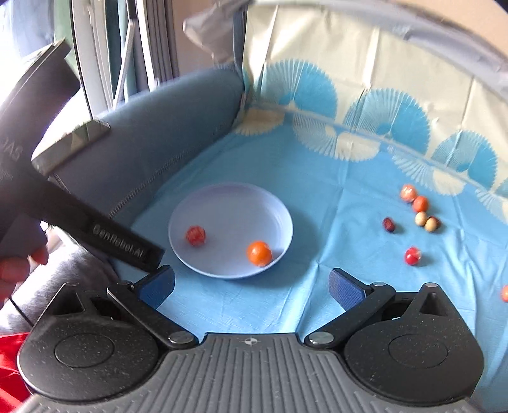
Query: Scanned at equal distance, which of the red speckled fruit at <196, 235> or the pale lilac plate at <231, 203> would fill more pixels of a time-of-flight sensor's image?
Result: the pale lilac plate
Query: Standing equally far from each, which of the red speckled fruit at <196, 235> or the pale lilac plate at <231, 203> would call for the shorter focal length to fill the shot?
Result: the pale lilac plate
